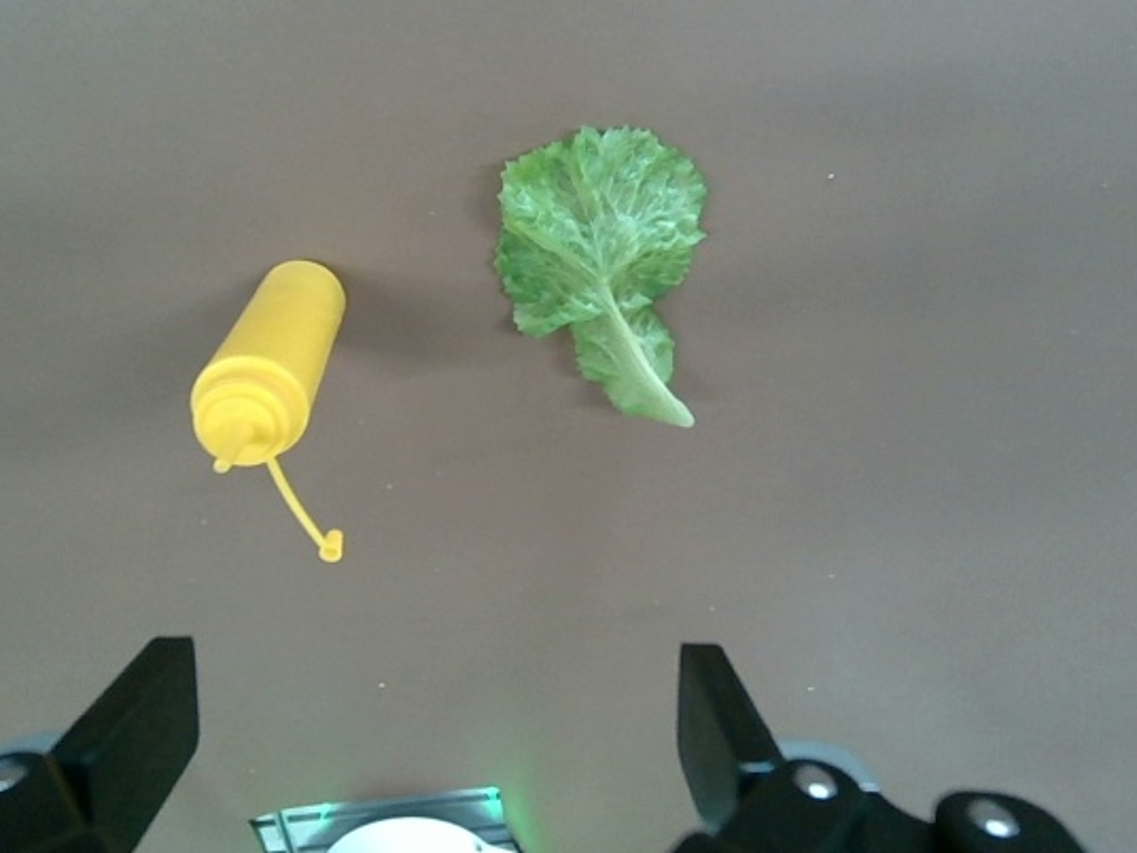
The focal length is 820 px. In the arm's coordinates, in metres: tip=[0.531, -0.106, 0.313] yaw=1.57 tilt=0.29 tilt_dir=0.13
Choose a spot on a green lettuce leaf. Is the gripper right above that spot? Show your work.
Green lettuce leaf: pixel (607, 253)
Where the gripper would land: (449, 245)
Error right in the image: about 0.083 m
Error up in the image: about 0.000 m
Image right, in the arm's axes = (cos(yaw), sin(yaw)) = (cos(1.57), sin(1.57)) = (0.001, 1.000)
Image up, in the arm's axes = (-sin(yaw), cos(yaw)) = (-1.000, 0.001)
Move = error right * image right + error up * image up = 0.083 * (0.001, 1.000) + 0.000 * (-1.000, 0.001) = (0.000, 0.083) m
New position = tip + move = (0.531, -0.106) + (0.000, 0.083) = (0.531, -0.023) m
Length of the move = sqrt(0.000^2 + 0.083^2) = 0.083 m
Lined up (within 0.02 m)? 0.083 >= 0.02, so no
